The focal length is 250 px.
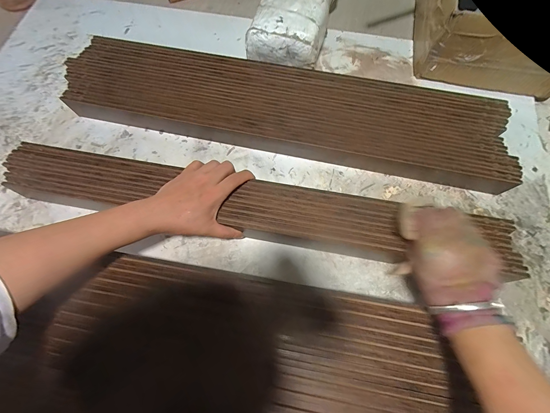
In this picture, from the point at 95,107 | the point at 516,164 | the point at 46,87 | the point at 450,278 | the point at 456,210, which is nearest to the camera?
the point at 450,278

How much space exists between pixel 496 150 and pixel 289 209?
13.01 inches

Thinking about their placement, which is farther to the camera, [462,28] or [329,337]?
[462,28]

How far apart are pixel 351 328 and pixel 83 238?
0.32 m

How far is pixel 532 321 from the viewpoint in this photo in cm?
34.7

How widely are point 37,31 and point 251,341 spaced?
0.82 metres

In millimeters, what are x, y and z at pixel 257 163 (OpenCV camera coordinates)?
(-30, -74, 434)

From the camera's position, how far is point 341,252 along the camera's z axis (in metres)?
0.38

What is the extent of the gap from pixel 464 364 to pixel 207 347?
271 mm

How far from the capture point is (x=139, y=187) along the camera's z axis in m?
0.37

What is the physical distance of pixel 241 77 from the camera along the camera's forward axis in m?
0.44

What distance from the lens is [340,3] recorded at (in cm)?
56.4

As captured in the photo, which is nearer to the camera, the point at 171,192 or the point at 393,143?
the point at 171,192

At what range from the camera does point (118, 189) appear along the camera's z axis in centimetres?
37.3

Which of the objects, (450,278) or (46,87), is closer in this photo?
(450,278)

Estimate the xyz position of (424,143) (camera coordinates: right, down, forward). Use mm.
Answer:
(233, -98, 391)

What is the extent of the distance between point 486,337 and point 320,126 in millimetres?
330

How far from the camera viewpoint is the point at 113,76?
462 mm

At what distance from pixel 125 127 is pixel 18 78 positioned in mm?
312

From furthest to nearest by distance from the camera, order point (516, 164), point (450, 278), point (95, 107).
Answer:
point (95, 107) > point (516, 164) > point (450, 278)

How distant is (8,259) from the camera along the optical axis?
246 mm

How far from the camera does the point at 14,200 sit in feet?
1.40

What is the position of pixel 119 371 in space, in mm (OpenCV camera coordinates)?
(-179, 191, 289)
